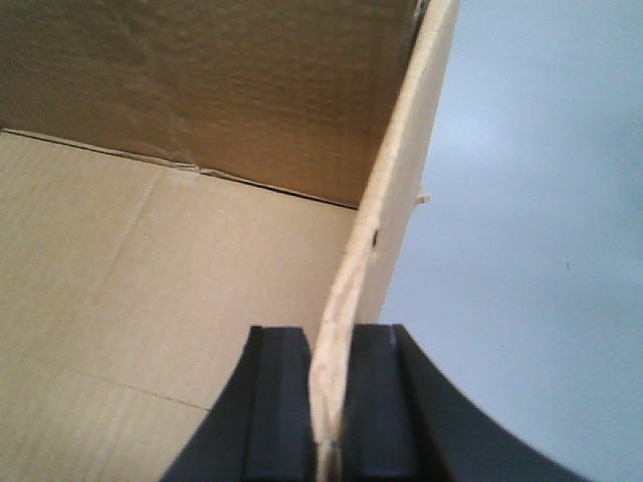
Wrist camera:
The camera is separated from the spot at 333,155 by 28.4 centimeters.
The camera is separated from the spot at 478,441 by 7.4 centimeters.
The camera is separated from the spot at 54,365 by 29.5 centimeters.
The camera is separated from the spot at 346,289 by 10.0 centimeters.
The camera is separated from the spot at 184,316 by 30.5 centimeters.
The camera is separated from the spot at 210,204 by 34.1 centimeters.
